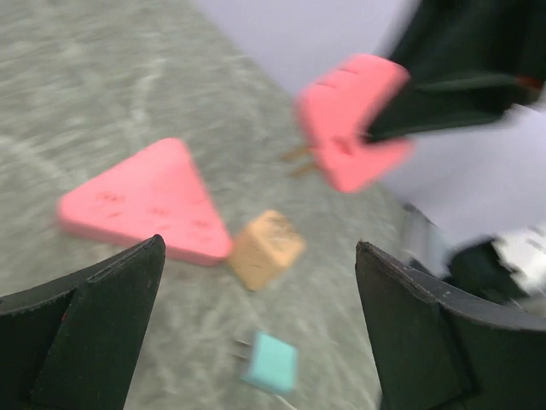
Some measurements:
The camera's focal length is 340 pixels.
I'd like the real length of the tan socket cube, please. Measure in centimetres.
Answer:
8 centimeters
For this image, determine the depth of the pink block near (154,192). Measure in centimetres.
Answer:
31 centimeters
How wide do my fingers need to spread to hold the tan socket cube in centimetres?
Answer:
5 centimeters
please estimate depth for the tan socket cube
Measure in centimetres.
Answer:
32 centimeters
